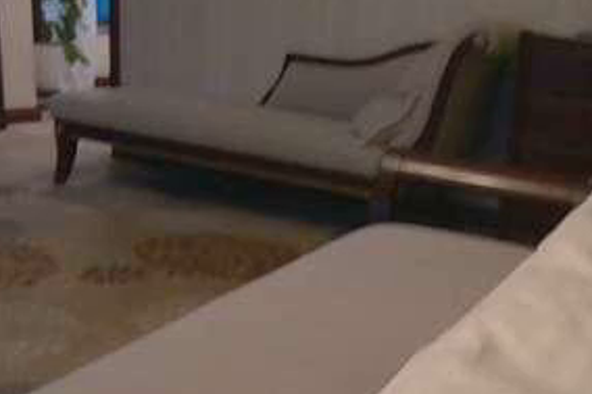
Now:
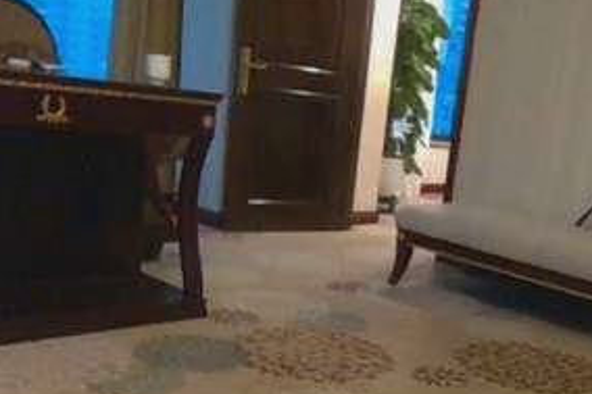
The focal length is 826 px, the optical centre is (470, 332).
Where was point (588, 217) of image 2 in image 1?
[272, 95]
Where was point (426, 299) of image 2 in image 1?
[100, 196]
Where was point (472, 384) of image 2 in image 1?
[151, 279]
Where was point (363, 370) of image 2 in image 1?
[19, 277]
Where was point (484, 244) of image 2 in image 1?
[157, 130]
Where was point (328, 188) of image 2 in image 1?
out of view
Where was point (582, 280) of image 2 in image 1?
[267, 160]
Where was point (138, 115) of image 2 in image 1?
out of view
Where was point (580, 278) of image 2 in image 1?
[265, 158]
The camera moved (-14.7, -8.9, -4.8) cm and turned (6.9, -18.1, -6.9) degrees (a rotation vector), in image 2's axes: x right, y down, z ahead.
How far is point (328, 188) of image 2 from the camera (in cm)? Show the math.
In image 1: out of view, so can't triangulate
Depth ≈ 490.4 cm
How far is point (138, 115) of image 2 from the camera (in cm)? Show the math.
In image 1: out of view, so can't triangulate
Depth ≈ 259.7 cm
